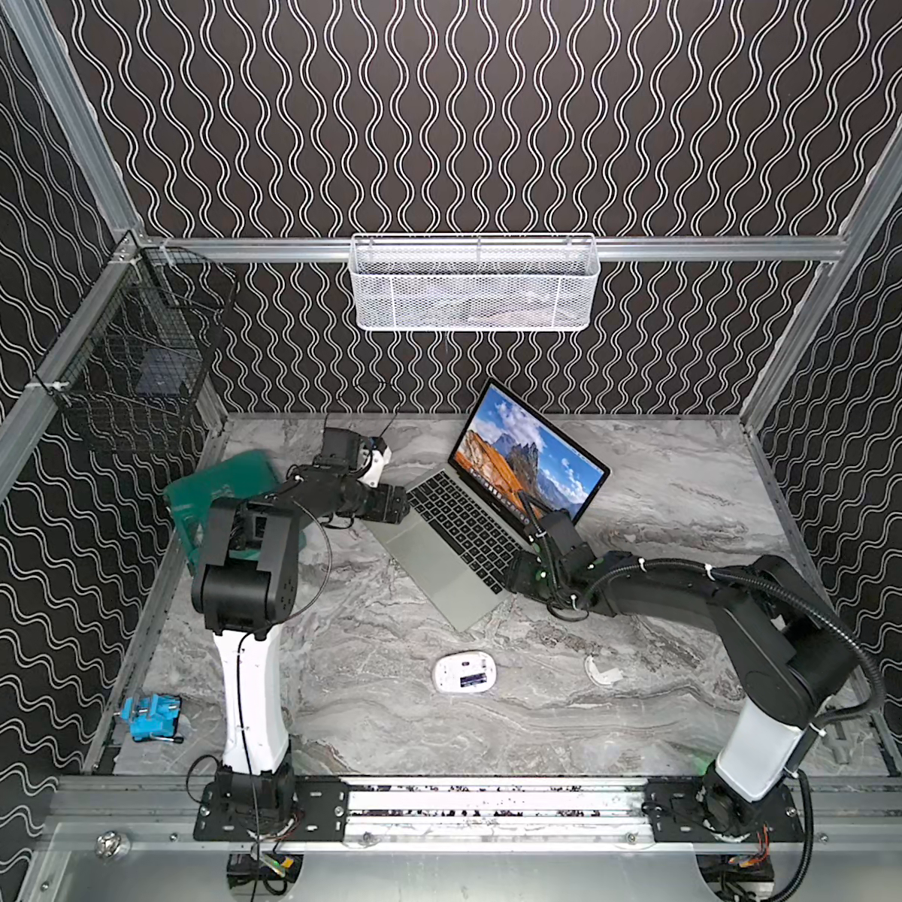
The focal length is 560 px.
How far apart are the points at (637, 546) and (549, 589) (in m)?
0.299
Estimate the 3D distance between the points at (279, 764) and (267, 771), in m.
0.023
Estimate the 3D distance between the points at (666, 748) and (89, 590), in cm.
88.6
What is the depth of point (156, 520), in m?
1.039
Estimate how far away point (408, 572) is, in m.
0.991
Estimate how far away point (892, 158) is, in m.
0.831
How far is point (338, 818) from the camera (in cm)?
74.9
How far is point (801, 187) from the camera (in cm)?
89.0
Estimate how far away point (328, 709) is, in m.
0.852
